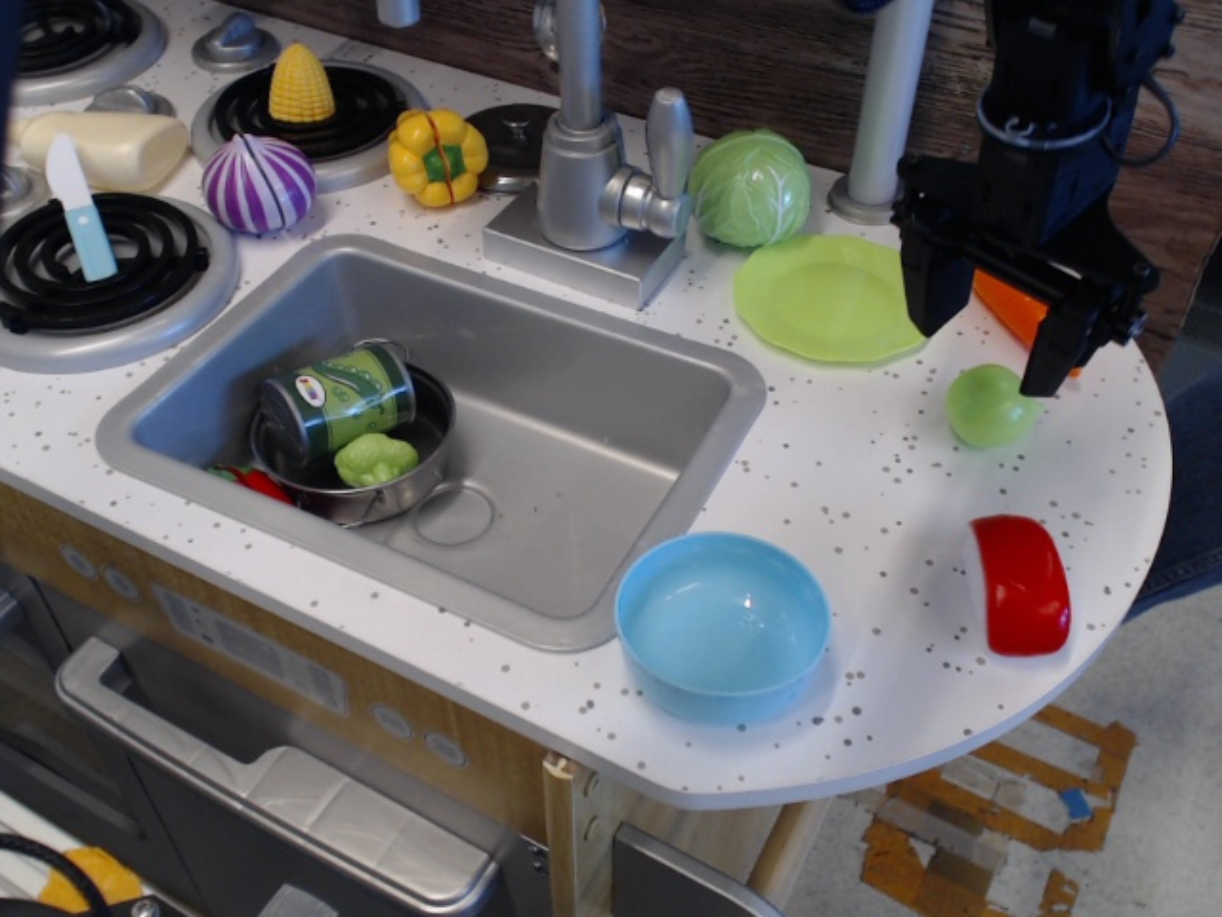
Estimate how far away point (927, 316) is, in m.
0.456
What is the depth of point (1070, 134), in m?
0.358
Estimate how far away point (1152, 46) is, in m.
0.348
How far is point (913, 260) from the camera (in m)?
0.438
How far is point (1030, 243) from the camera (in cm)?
39.3
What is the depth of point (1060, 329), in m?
0.401
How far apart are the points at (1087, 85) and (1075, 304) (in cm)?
7.7
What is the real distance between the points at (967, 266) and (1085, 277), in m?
0.065
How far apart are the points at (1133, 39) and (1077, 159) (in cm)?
4.7
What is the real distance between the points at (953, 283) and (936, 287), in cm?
1.3
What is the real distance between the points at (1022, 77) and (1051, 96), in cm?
1.1
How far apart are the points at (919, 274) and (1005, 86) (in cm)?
9.2
